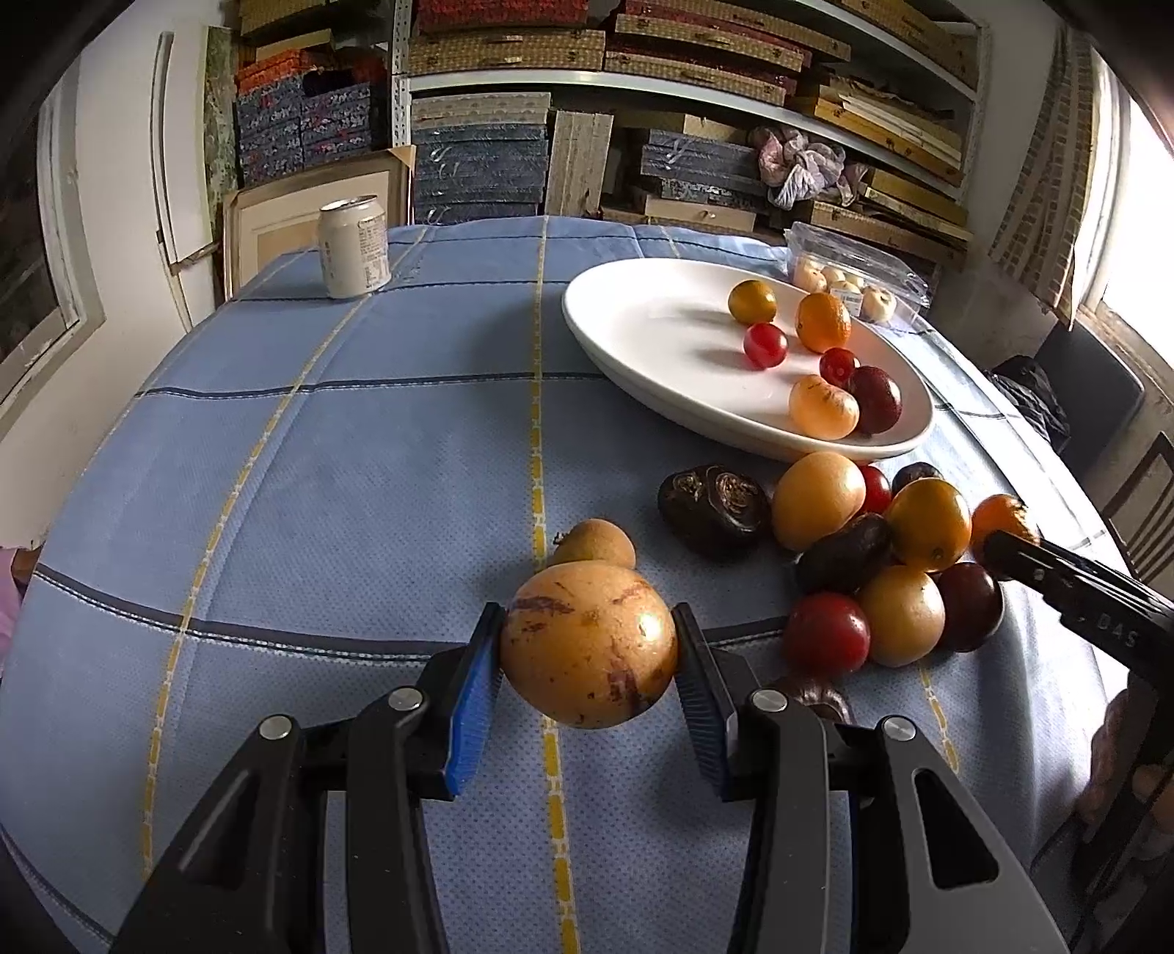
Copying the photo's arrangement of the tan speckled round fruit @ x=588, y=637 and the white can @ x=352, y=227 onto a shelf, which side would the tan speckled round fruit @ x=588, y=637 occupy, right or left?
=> Right.
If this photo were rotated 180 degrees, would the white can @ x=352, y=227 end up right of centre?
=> Yes.
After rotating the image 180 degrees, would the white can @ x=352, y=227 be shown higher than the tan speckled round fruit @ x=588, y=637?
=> No.
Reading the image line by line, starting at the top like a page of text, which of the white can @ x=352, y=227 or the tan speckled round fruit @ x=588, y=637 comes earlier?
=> The white can.
